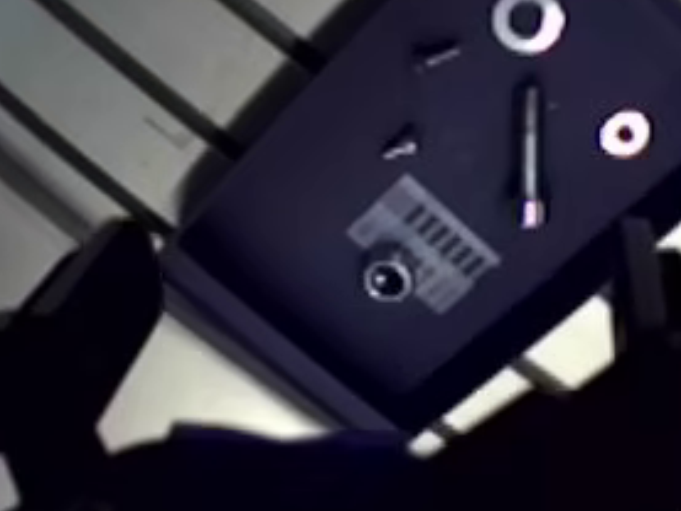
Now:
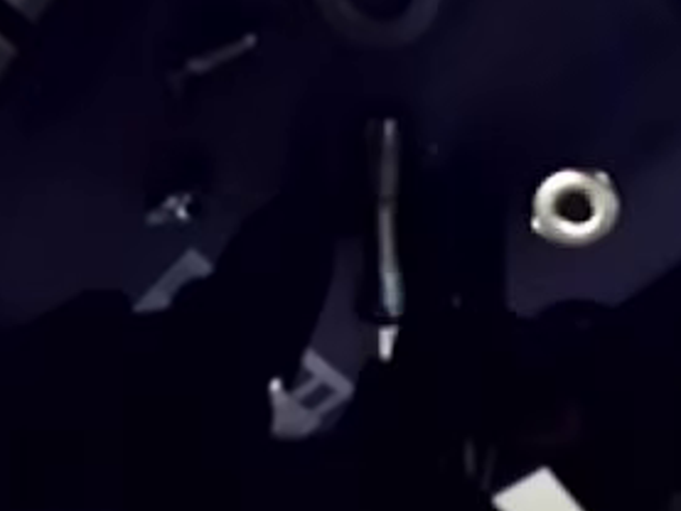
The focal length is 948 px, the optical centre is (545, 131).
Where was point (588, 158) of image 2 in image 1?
[634, 106]
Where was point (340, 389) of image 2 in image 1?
[489, 259]
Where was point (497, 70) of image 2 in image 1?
[587, 63]
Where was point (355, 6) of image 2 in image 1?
[516, 31]
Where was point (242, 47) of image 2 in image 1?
[453, 52]
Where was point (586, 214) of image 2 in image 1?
[630, 138]
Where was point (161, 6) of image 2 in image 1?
[405, 33]
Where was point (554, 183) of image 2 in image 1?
[614, 120]
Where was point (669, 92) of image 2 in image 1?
[674, 72]
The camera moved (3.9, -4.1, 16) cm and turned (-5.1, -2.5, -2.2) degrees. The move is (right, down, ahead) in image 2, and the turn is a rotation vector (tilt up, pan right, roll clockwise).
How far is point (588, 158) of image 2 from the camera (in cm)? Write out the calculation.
Match in image 1: (634, 106)
Lens distortion: small
With the camera's turn undone = (634, 106) rotated by (5.1, 2.5, 2.2) degrees = (679, 25)
Shift in y = 25 - 158 = -133 px
Pixels from centre = 25 - 131 = -106 px
Depth = (focal length * move down - pixels from centre * move ahead) / shift = (948 * (-4.1) - (-106) * 16) / (-133) = (-3886.8 - (-1696)) / (-133) = -2190.8 / (-133) = 16.5 cm
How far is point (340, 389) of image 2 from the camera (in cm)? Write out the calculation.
Match in image 1: (489, 259)
Lens distortion: too large to triangulate
Depth by eye ~ 20.2 cm
